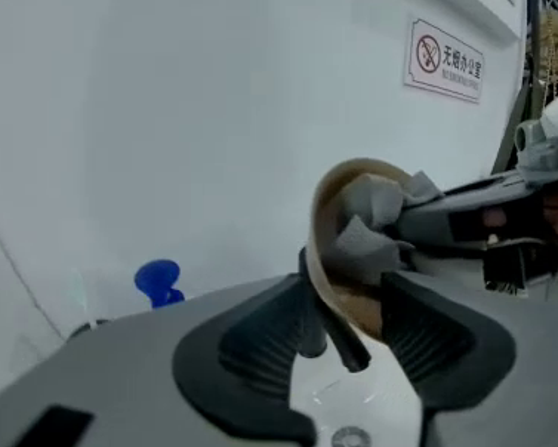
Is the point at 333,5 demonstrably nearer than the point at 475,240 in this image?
No

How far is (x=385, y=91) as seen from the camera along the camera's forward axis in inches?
10.22

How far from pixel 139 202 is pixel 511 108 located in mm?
801

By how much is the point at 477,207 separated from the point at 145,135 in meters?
0.297

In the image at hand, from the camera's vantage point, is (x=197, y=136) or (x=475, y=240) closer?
(x=475, y=240)

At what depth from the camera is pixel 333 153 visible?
0.289m

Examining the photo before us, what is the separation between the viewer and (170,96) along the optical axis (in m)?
0.213

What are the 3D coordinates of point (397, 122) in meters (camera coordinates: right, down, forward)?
(0.181, -0.156, 0.288)

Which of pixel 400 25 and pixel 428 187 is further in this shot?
pixel 400 25

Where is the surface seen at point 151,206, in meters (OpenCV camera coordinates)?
(-0.151, -0.015, 0.265)

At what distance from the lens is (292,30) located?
200 millimetres

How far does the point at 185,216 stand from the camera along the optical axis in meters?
0.281

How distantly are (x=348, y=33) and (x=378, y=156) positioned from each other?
0.187 m

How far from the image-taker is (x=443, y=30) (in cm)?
21.9

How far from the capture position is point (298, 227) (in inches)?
12.92

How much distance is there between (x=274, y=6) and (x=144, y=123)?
0.193 meters

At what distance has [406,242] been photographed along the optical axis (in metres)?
0.133
